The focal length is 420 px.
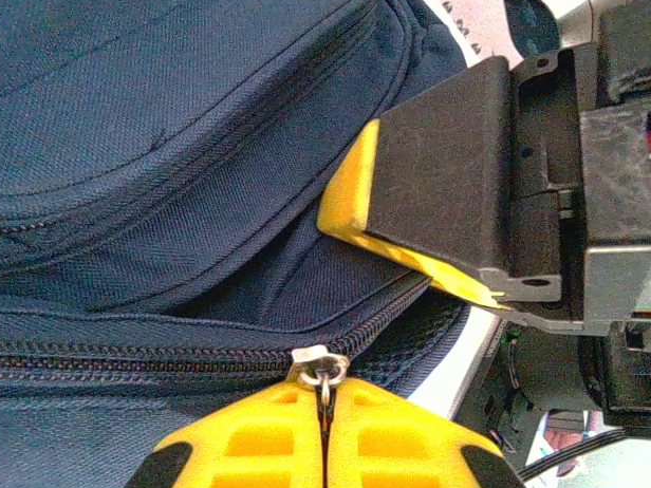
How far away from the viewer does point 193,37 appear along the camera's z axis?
130 millimetres

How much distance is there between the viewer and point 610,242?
64mm

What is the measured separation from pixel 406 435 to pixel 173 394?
0.06 m

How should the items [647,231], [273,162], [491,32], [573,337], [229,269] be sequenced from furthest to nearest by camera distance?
1. [491,32]
2. [573,337]
3. [273,162]
4. [229,269]
5. [647,231]

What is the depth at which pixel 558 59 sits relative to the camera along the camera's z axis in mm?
104

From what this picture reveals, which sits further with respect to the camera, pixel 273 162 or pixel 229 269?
pixel 273 162

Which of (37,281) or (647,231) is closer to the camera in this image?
(647,231)

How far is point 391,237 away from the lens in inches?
4.11

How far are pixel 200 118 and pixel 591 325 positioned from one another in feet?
0.38

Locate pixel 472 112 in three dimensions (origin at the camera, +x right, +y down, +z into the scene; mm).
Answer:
(37, -33, 104)

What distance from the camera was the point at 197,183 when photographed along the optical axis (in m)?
0.13

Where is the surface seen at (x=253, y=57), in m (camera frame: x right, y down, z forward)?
(-0.024, -0.061, 0.137)

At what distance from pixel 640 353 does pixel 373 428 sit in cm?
23.8

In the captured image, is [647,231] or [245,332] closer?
[647,231]

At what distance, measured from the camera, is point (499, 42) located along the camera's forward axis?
484 mm

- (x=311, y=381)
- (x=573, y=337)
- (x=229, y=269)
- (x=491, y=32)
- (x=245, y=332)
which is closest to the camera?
(x=311, y=381)

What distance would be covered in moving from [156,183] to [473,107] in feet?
0.28

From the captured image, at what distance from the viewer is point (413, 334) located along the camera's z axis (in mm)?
140

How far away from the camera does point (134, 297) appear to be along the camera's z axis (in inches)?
4.51

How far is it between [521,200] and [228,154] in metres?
0.09

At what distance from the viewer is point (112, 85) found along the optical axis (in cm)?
11.3

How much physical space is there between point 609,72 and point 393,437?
7.2cm

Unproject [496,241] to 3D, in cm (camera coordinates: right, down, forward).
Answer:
(3.7, -0.1, 9.0)
